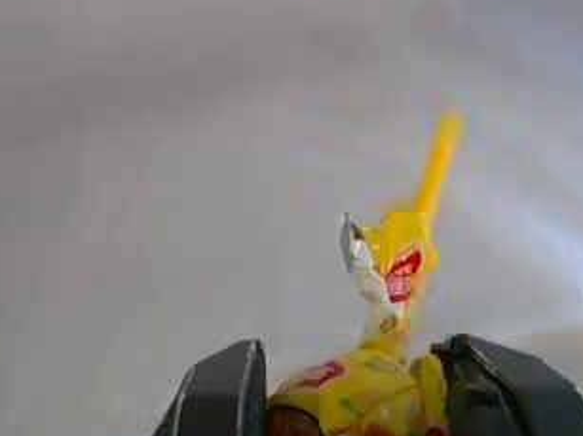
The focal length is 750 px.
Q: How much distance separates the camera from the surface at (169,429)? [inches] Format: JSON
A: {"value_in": 2.8}
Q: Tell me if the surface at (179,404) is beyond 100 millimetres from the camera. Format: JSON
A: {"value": false}
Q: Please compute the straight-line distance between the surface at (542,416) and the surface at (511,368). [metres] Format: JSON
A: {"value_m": 0.010}
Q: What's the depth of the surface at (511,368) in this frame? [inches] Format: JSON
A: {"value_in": 3.1}
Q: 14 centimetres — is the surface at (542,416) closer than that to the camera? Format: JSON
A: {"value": true}
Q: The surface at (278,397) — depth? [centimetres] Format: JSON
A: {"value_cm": 8.4}
